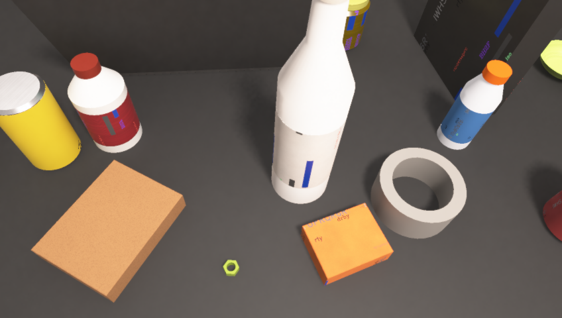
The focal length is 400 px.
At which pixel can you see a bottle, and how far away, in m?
(103, 105), 0.479 m

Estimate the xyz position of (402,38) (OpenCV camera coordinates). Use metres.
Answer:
(0.218, -0.217, 0.720)

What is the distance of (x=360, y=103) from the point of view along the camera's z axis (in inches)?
24.78

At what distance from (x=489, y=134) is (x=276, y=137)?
14.09 inches

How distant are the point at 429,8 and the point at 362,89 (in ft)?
0.589

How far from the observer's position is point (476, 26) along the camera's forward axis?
564 mm

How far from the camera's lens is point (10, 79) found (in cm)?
45.8

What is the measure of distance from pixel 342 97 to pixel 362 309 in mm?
246

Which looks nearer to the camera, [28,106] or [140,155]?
[28,106]

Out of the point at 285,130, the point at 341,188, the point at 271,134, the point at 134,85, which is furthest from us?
the point at 134,85

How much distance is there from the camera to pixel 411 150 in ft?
1.719

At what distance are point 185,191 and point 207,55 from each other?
8.21 inches

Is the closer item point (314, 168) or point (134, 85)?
point (314, 168)

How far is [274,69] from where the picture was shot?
0.657m

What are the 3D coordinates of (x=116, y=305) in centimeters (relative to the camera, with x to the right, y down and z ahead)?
(-18.2, 16.3, 44.5)

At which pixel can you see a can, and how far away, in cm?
[36,121], 45.9 cm

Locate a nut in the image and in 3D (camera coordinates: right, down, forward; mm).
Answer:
[230,263], at (-59, 123, 473)

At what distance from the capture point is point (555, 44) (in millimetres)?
702

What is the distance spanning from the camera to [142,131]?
577 millimetres

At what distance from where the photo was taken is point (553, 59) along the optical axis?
0.703 meters
